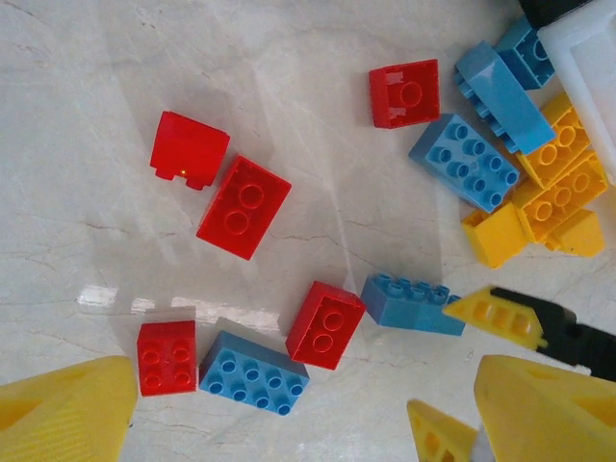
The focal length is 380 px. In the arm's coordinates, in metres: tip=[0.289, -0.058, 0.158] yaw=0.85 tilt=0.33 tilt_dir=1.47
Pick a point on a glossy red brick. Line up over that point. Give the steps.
Glossy red brick: pixel (248, 199)
Spot straight below the gripper: (243, 242)
Offset right in the image ~ 0.004 m
Offset up in the image ~ 0.023 m
Image right, in the arm's axes = (cos(yaw), sin(yaw)) = (cos(0.85), sin(0.85)) = (0.660, 0.751)
Image up, in the arm's axes = (-sin(yaw), cos(yaw)) = (-0.751, 0.660)
Move = offset right * image right + offset up * image up = 0.004 * (0.660, 0.751) + 0.023 * (-0.751, 0.660) = (-0.015, 0.018) m
New position = tip + move = (0.289, -0.058) + (-0.015, 0.018) = (0.274, -0.040) m
Length of the move = sqrt((-0.015)**2 + 0.018**2) = 0.023 m
Already lined up (within 0.02 m)? 0.023 >= 0.02, so no
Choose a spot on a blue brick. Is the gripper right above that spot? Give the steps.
Blue brick: pixel (243, 371)
Spot straight below the gripper: (243, 242)
Offset right in the image ~ -0.004 m
Offset up in the image ~ -0.082 m
Image right, in the arm's axes = (cos(yaw), sin(yaw)) = (cos(0.85), sin(0.85)) = (0.660, 0.751)
Image up, in the arm's axes = (-sin(yaw), cos(yaw)) = (-0.751, 0.660)
Move = offset right * image right + offset up * image up = -0.004 * (0.660, 0.751) + (-0.082) * (-0.751, 0.660) = (0.059, -0.057) m
New position = tip + move = (0.289, -0.058) + (0.059, -0.057) = (0.348, -0.115) m
Length of the move = sqrt(0.059**2 + (-0.057)**2) = 0.082 m
Lined up (within 0.02 m)? 0.082 >= 0.02, so no
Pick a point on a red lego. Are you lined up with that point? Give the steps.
Red lego: pixel (402, 89)
Spot straight below the gripper: (243, 242)
Offset right in the image ~ 0.087 m
Offset up in the image ~ 0.079 m
Image right, in the arm's axes = (cos(yaw), sin(yaw)) = (cos(0.85), sin(0.85)) = (0.660, 0.751)
Image up, in the arm's axes = (-sin(yaw), cos(yaw)) = (-0.751, 0.660)
Move = offset right * image right + offset up * image up = 0.087 * (0.660, 0.751) + 0.079 * (-0.751, 0.660) = (-0.002, 0.117) m
New position = tip + move = (0.289, -0.058) + (-0.002, 0.117) = (0.287, 0.059) m
Length of the move = sqrt((-0.002)**2 + 0.117**2) = 0.117 m
Lined up (within 0.02 m)? 0.117 >= 0.02, so no
